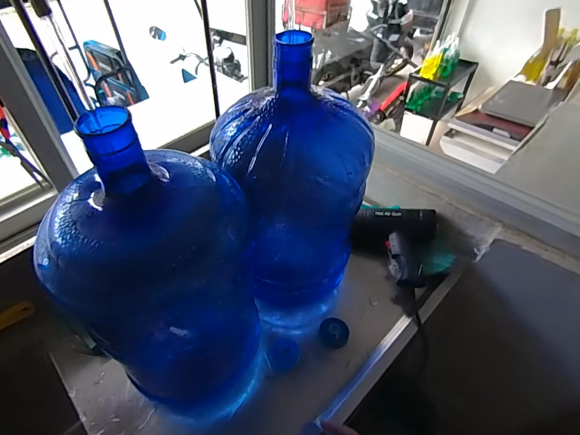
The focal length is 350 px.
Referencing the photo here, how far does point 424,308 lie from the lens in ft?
2.33

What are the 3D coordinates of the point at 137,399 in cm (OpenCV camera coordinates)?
(-26.7, 31.7, 57.1)

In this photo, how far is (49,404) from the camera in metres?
0.77

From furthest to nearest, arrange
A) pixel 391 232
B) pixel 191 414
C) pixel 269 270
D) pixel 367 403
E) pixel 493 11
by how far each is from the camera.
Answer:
1. pixel 493 11
2. pixel 367 403
3. pixel 391 232
4. pixel 269 270
5. pixel 191 414

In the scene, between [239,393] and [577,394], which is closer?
[239,393]

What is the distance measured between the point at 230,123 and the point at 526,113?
4.157 feet

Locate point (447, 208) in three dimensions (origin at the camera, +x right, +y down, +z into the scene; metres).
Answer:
(0.335, -0.018, 0.791)

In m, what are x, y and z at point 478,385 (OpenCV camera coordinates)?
(0.474, 0.431, 0.937)

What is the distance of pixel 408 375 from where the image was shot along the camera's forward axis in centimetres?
99.9

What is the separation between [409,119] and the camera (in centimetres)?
229.0

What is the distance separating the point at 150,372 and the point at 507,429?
0.92m

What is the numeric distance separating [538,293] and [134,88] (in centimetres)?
212.8

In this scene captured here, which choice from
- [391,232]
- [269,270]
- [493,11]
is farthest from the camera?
[493,11]

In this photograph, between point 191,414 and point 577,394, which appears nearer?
point 191,414

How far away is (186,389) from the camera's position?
0.57 meters

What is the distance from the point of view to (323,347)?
2.211ft

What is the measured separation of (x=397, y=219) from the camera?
78.8 cm

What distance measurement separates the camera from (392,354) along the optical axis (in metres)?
0.65

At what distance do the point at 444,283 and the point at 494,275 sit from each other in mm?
115

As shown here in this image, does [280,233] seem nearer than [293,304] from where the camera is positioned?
Yes

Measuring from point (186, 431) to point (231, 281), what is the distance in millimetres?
258

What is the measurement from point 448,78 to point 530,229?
174.3 cm

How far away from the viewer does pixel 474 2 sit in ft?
6.80
